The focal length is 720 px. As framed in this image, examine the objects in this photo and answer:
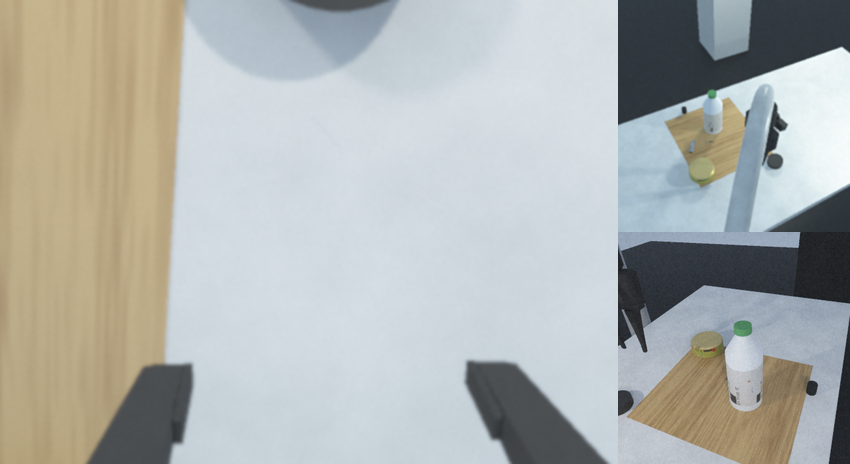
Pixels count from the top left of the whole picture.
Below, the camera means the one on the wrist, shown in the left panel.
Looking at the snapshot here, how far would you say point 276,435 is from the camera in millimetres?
232

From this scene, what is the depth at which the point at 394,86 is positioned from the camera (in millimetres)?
194

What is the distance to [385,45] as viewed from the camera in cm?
19.0

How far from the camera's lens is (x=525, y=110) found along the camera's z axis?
0.199 meters

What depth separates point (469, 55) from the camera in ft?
0.631

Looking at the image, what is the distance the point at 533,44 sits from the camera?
0.192m

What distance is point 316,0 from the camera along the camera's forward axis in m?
0.169

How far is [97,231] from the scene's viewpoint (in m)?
0.204
